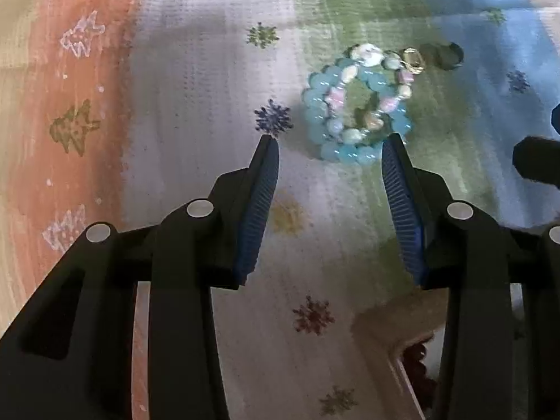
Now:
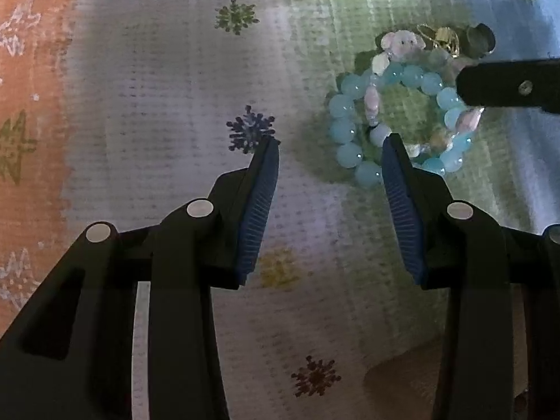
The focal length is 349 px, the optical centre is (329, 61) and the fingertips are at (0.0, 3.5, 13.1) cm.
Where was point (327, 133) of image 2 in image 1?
[328, 121]
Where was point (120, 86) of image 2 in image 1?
[175, 82]
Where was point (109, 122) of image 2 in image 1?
[165, 107]
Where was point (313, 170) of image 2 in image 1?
[317, 149]
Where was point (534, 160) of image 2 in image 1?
[496, 151]
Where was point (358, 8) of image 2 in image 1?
[353, 31]
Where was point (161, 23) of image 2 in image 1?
[205, 37]
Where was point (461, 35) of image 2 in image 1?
[435, 52]
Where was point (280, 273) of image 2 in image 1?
[289, 221]
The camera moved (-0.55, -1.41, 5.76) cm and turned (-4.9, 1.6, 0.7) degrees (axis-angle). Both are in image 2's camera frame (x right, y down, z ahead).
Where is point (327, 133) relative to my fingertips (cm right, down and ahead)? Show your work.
In image 1: (328, 121)
Lens distortion: small
With the camera's turn undone = (328, 121) rotated by (4.9, -1.6, -0.7) degrees = (319, 91)
Shift in y = 91 - 133 = -42 px
Pixels from centre = 91 - 61 = 30 px
Depth = (focal length × move down - pixels from centre × move ahead) / shift = (349 × (-1.41) - 30 × 5.76) / (-42) = (-492.09 - 172.8) / (-42) = -664.89 / (-42) = 15.8 cm
Right of the camera = (x - centre x) × depth / focal length = (327 - 329) × 15.8 / 349 = -0.1 cm
Down from the camera = (y - centre y) × depth / focal length = (133 - 61) × 15.8 / 349 = 3.3 cm
Offset = (right, down, depth) - fingertips = (-0.1, 3.3, 15.8) - (0.0, 3.5, 13.1) = (-0.1, -0.2, 2.7) cm
Would the fingertips close on that exact spot? no
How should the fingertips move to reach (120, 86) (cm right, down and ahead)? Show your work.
In image 1: (175, 82)
Lens distortion: too large to triangulate
Depth by eye ≈ 13.9 cm
Right of the camera ≈ -9.6 cm
Down from the camera ≈ 1.2 cm
Offset = (right, down, depth) - fingertips = (-9.6, 1.2, 13.9) - (0.0, 3.5, 13.1) = (-9.6, -2.3, 0.8) cm
Would the fingertips close on that exact spot? no
